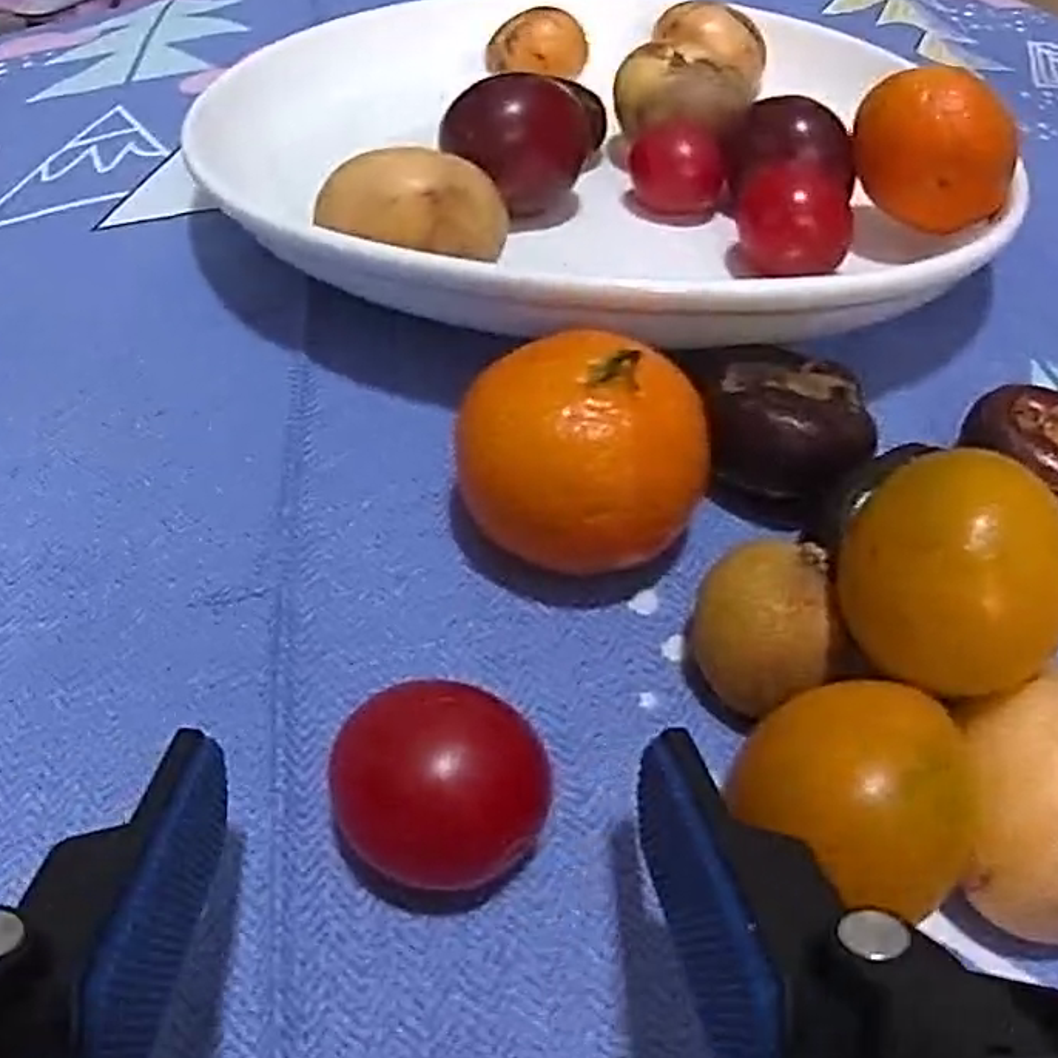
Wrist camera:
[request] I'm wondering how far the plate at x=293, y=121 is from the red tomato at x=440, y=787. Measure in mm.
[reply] about 249 mm
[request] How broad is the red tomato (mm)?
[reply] about 31 mm
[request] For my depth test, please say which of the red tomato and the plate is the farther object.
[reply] the plate
